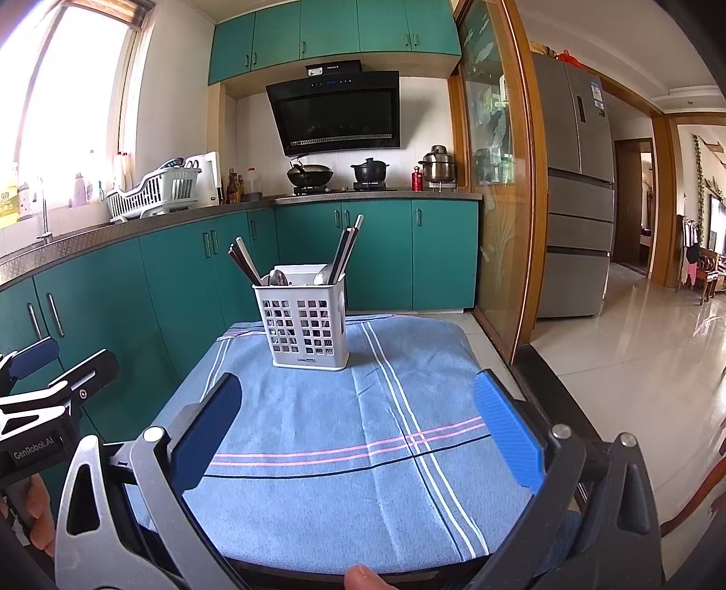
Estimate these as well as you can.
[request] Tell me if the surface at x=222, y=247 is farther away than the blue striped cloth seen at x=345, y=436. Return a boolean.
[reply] true
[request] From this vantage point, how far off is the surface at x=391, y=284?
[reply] 1.78 m
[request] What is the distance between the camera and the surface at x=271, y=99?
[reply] 1.53 m
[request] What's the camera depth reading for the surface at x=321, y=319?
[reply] 0.44 m
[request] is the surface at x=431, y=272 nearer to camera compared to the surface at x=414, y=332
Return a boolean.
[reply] false
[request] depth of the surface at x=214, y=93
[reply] 1.45 m
